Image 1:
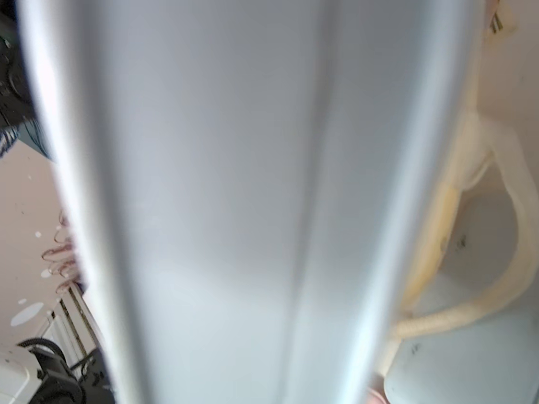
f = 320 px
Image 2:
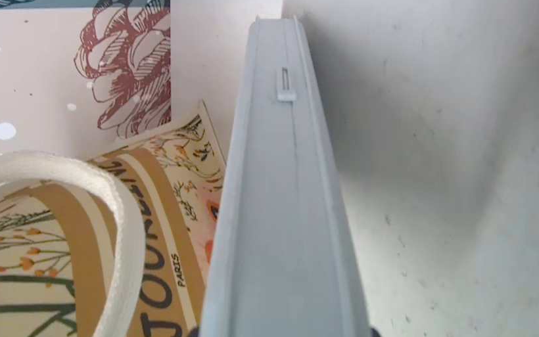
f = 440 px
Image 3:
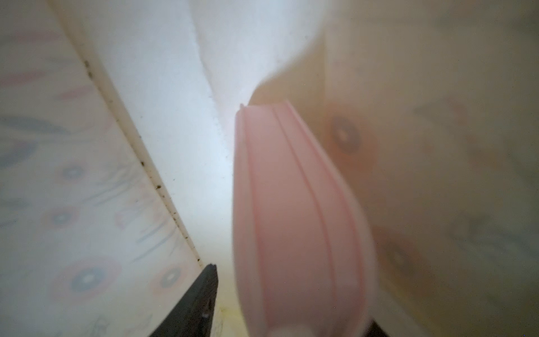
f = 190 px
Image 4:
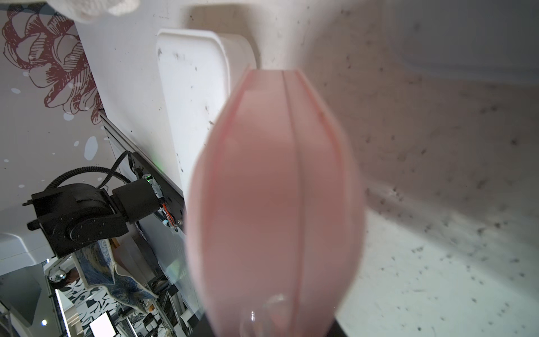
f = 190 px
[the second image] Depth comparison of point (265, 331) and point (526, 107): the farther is point (526, 107).
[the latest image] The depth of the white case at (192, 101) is thirteen centimetres.
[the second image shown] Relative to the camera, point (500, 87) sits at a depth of fourteen centimetres.
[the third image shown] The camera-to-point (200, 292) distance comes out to seven centimetres.
